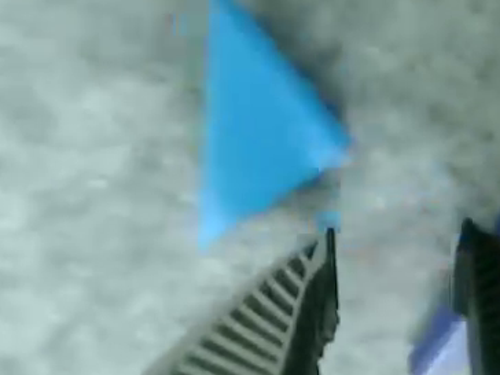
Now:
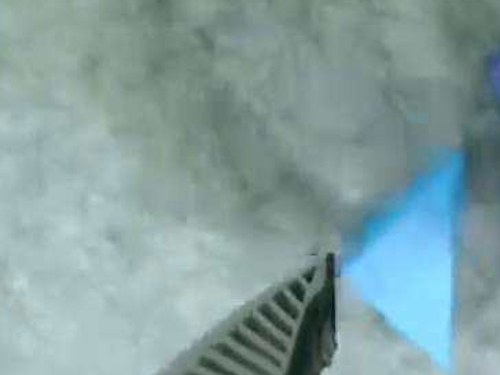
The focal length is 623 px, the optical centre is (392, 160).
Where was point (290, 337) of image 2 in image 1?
on the gripper
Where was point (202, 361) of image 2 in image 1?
on the gripper
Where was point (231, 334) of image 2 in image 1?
on the gripper
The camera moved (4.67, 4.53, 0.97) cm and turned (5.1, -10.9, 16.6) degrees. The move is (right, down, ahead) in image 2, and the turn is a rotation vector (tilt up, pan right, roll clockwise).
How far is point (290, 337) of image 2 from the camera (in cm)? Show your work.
In image 1: it moves with the camera, so can't triangulate
Depth by eye ≈ 9.7 cm
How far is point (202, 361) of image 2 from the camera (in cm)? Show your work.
In image 1: it moves with the camera, so can't triangulate
Depth by eye ≈ 9.0 cm
